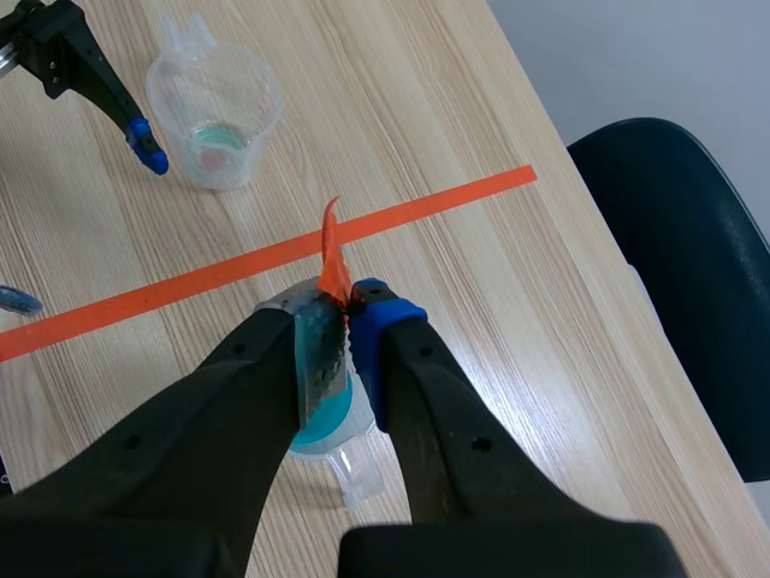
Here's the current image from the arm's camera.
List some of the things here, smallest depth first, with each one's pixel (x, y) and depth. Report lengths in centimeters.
1. orange tape strip: [47, 331], 34.0 cm
2. clear plastic cup: [215, 105], 41.2 cm
3. dark green chair: [673, 213], 54.0 cm

